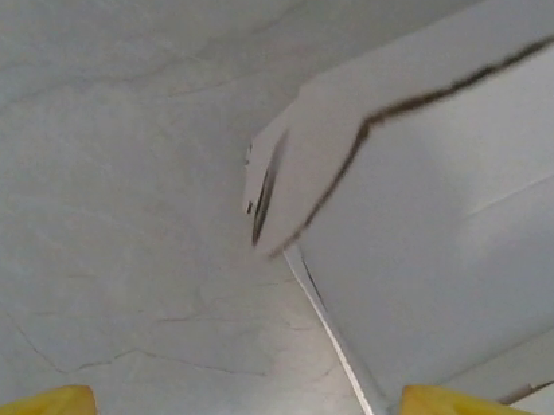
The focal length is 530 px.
Please report the distance between the lens and the surface at (529,249).
25.0cm
Checking: how far is the box wall at (494,214) from my camera right now?
24.6cm
depth of the surface at (218,137)
22.5cm
Depth estimate for the surface at (394,46), please.
23.2cm
